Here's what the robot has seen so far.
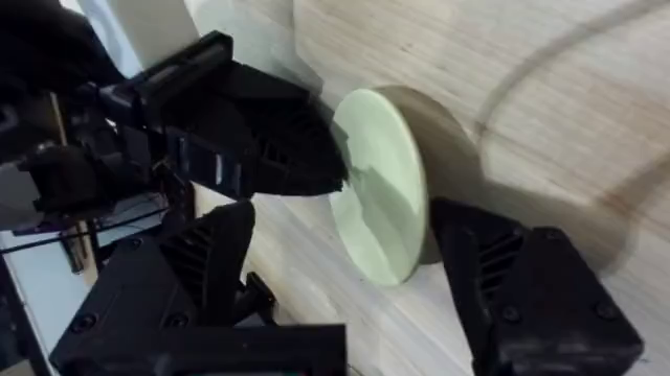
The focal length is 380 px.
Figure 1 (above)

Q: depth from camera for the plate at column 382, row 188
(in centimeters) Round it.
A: 21cm
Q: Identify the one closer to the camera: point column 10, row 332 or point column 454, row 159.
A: Point column 454, row 159
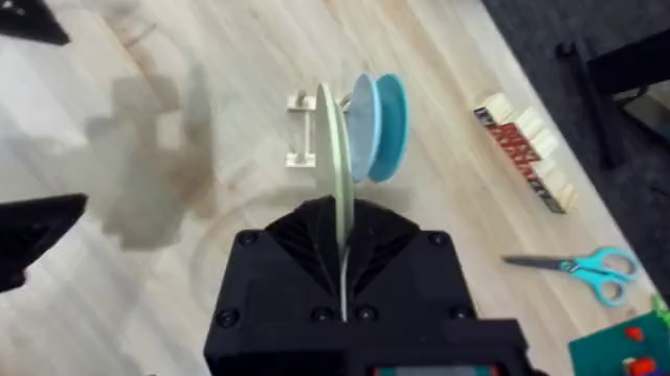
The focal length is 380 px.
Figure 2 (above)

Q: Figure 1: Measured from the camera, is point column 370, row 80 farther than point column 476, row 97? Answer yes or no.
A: Yes
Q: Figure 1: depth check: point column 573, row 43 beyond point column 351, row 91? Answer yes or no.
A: No
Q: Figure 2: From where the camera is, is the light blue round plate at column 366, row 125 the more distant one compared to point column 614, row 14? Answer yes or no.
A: No
